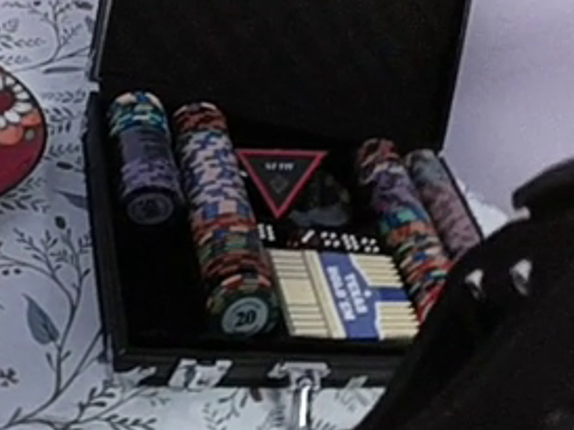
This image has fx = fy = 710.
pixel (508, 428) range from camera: 11.2cm.
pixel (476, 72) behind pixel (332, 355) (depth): 25.5cm.
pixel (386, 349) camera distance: 39.9cm.
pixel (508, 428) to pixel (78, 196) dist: 35.9cm.
